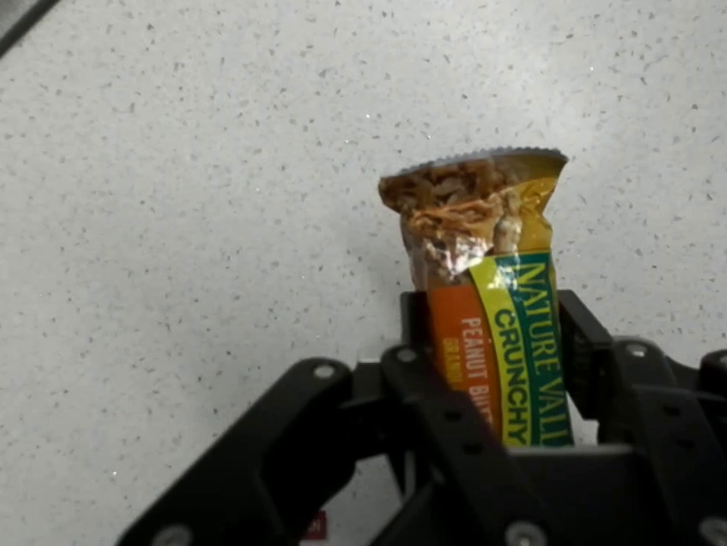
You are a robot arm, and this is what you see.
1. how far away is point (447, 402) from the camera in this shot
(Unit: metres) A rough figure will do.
Looks like 0.10 metres.
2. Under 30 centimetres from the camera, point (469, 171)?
Yes.
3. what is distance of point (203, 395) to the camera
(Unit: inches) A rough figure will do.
Roughly 10 inches.
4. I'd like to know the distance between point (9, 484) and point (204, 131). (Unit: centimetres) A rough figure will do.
I get 20 centimetres.
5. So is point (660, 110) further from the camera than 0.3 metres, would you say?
No.
